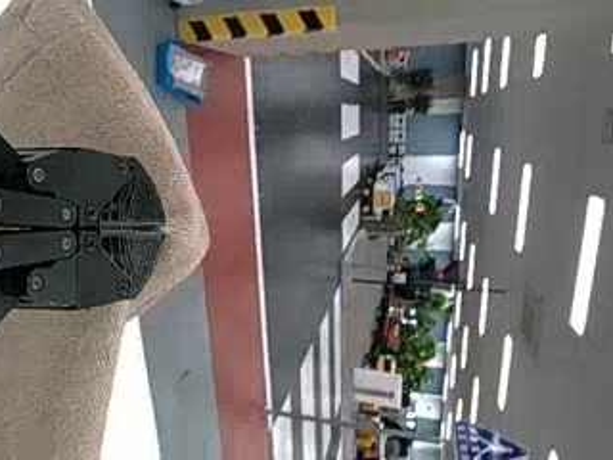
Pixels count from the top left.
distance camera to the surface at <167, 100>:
200 centimetres
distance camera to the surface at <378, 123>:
1161 centimetres
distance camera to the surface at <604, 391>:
327 centimetres
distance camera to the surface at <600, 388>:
332 centimetres
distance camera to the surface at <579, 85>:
406 centimetres
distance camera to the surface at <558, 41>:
476 centimetres
